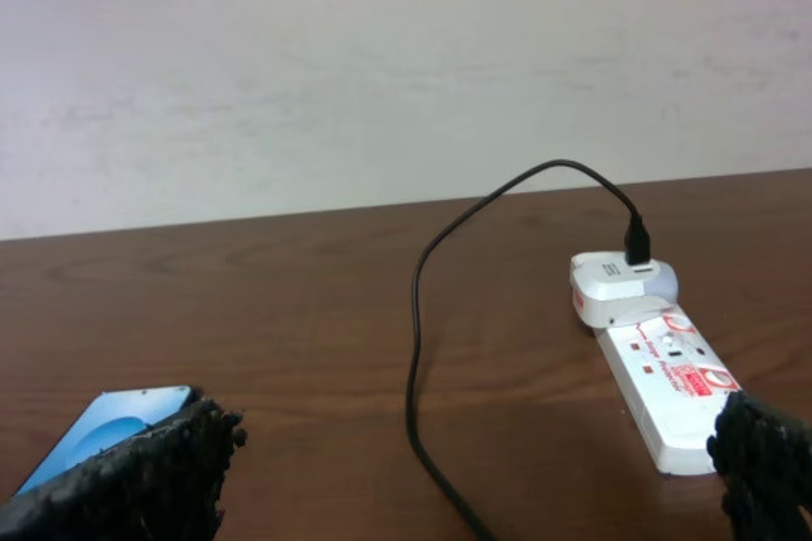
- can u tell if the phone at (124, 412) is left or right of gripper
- Left.
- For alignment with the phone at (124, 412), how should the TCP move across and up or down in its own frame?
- Left 23.6 centimeters, then down 16.0 centimeters.
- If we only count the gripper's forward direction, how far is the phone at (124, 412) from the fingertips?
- 19.1 centimeters.
